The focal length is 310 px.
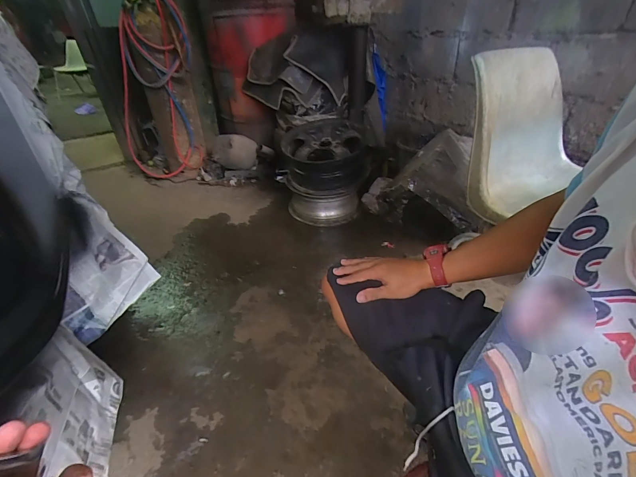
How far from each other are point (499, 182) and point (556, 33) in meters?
0.844

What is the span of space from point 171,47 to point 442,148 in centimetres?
144.8

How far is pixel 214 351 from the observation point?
0.943 metres

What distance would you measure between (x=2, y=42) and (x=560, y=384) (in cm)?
135.4

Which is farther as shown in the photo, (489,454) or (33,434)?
(489,454)

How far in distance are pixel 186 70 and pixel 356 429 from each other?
1.798 metres

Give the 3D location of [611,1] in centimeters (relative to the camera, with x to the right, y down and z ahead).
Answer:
(103.5, -83.5, 109.8)

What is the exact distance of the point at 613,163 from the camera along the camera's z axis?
0.253 metres

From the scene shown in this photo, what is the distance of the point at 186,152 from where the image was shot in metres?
1.887

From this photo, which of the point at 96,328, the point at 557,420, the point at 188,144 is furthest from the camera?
the point at 188,144

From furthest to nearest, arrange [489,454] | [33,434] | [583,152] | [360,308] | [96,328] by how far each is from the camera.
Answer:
[583,152]
[96,328]
[360,308]
[489,454]
[33,434]

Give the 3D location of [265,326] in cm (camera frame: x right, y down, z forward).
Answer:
(-17.1, 28.8, 101.5)

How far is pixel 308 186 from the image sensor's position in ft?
4.656

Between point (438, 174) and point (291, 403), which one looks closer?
point (291, 403)

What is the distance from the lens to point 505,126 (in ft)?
2.790

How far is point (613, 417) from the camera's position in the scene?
0.217 meters

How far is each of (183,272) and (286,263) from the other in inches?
16.21

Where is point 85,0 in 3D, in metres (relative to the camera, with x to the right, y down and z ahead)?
(-1.333, -1.365, 1.786)

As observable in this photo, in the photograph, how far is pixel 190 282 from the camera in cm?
119.5

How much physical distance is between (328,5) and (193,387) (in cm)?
160.9

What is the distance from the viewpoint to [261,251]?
1343 mm

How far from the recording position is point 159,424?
77.8 centimetres

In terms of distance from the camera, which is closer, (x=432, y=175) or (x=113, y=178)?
(x=432, y=175)
